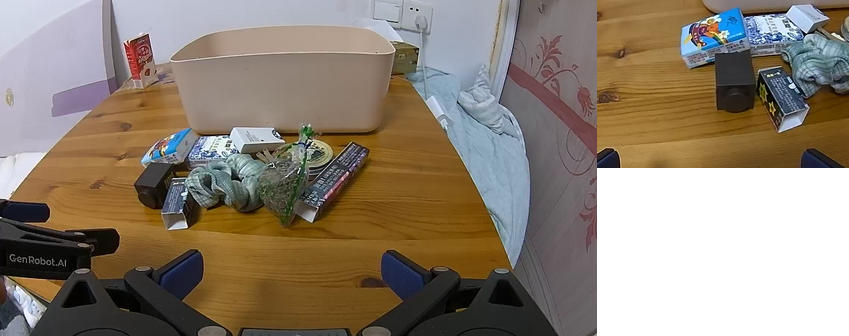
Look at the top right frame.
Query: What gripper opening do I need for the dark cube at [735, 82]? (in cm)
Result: roughly 3.2 cm
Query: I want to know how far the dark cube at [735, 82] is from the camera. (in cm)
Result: roughly 22.4 cm
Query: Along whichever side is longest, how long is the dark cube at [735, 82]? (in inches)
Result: roughly 2.1 in
